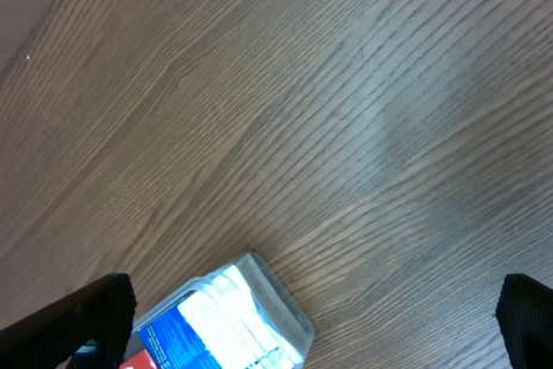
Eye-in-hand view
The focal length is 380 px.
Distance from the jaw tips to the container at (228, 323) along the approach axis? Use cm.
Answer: Looks like 18.9 centimeters.
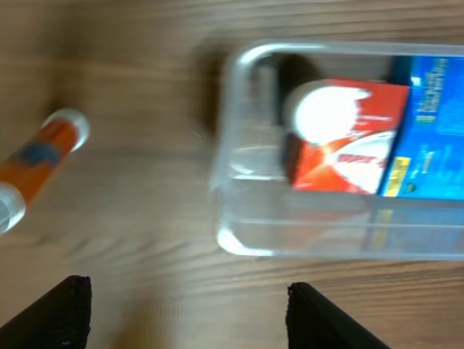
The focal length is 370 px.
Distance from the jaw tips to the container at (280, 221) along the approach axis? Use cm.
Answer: Looks like 14.9 centimeters.
